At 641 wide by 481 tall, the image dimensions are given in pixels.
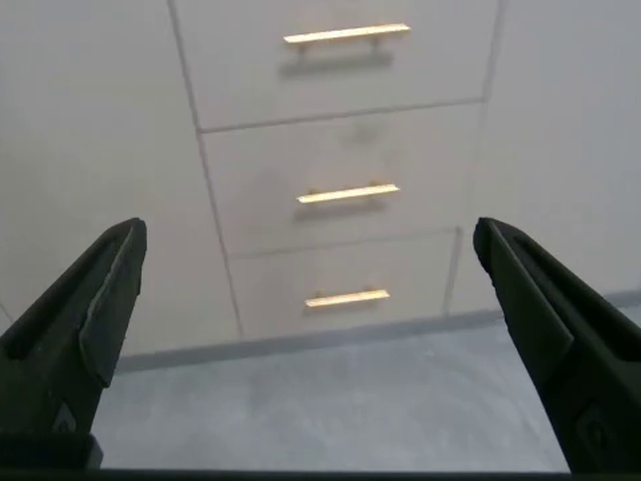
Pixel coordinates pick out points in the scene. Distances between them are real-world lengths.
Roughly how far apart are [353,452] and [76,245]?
573 mm

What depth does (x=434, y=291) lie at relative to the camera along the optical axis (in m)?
0.906

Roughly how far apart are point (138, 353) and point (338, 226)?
0.502 metres

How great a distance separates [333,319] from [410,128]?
16.61 inches

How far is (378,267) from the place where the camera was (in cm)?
83.0

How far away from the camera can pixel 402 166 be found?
0.702 meters

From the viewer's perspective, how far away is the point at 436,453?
0.742m

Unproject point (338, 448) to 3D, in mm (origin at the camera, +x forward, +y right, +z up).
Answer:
(744, 30, -351)

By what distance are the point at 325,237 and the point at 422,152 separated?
0.210m

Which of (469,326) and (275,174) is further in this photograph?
(469,326)

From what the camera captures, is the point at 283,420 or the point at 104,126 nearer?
the point at 104,126

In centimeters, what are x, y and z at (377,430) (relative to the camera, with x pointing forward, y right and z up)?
(77.1, 9.8, -33.1)

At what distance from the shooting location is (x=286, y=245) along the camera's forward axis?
2.486ft

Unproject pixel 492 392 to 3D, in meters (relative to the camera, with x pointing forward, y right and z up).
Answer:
(0.836, 0.315, -0.280)

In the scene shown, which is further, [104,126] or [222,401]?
[222,401]

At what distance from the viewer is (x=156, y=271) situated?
0.744 metres

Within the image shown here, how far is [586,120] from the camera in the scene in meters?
0.721

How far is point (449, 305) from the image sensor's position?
3.117 ft

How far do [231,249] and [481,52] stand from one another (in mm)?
477

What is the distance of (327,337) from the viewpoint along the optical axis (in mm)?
930

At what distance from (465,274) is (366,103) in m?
0.430
